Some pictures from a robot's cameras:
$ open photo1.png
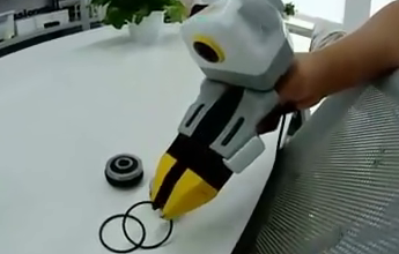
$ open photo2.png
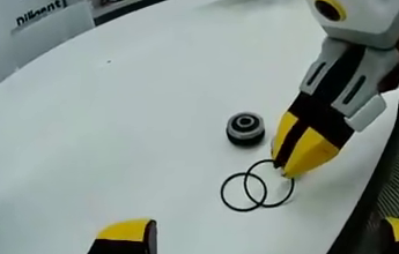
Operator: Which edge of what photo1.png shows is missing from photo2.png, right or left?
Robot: right
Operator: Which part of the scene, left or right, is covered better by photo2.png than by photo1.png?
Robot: left
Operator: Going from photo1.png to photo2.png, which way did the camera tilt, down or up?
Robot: down
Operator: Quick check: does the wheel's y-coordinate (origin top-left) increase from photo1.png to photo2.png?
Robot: no
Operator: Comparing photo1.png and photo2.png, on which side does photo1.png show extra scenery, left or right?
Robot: right
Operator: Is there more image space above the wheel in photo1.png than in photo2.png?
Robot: yes
